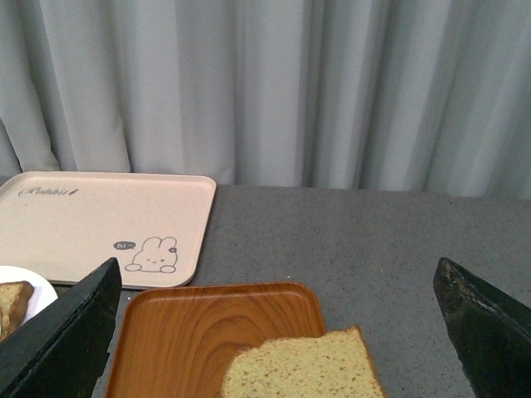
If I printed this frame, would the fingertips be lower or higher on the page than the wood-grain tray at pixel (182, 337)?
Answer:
higher
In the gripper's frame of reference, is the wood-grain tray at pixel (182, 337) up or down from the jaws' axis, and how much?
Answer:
28.2 cm down
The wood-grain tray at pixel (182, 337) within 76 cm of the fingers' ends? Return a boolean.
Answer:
true
